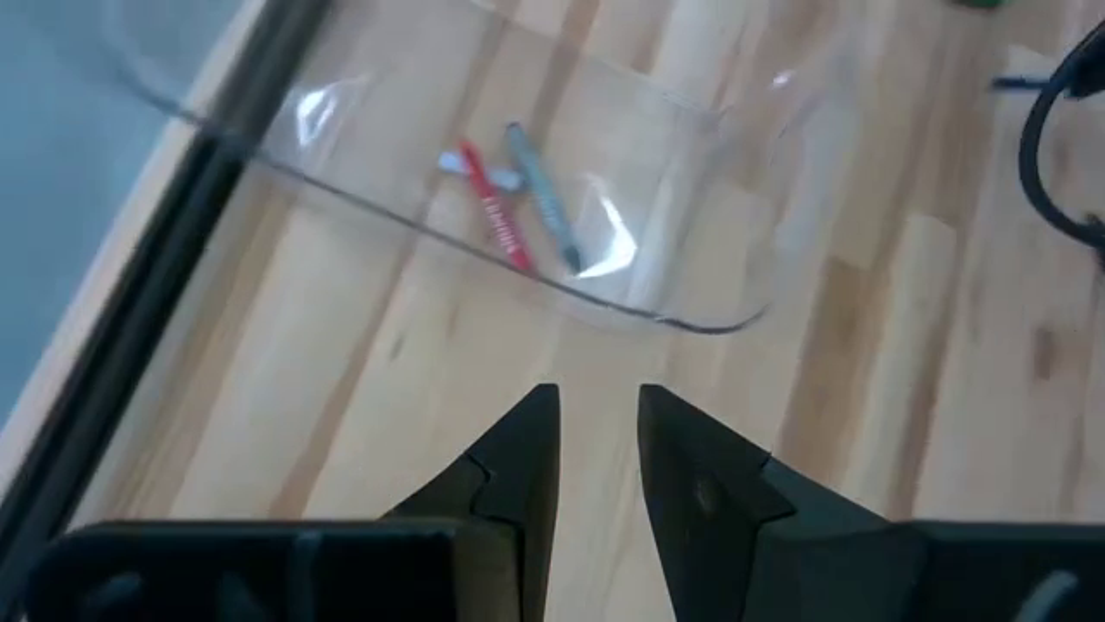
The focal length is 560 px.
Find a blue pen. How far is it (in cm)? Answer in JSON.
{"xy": [549, 206], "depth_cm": 30.7}
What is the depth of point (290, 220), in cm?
28.8
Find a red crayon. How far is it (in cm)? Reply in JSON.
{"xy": [508, 234], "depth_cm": 30.1}
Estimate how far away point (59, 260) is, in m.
0.268
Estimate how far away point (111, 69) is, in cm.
28.5
